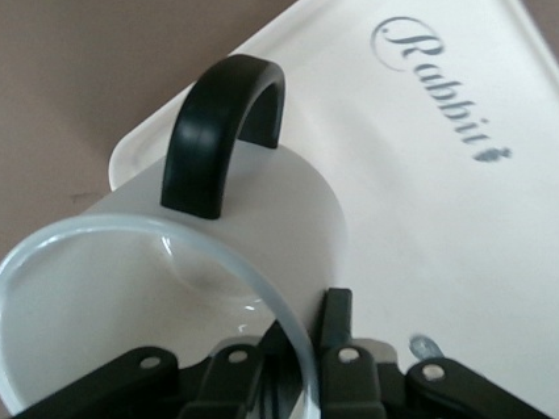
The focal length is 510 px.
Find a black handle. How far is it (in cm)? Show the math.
Position in the image: (234, 101)
Opposite edges: (202, 217), (248, 55)
Size in the image = sqrt((248 - 202)^2 + (217 - 55)^2) = 168 px
Actual size: about 4.7 cm
Depth = focal length * actual size / size in the image = 510 * 4.7 / 168 = 14.3 cm
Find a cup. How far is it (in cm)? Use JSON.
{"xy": [220, 243], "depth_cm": 12.4}
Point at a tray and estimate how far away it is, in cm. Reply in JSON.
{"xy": [507, 252], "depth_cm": 26.5}
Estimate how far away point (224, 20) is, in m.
0.236
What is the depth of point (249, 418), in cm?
9.2
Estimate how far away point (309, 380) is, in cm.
12.7
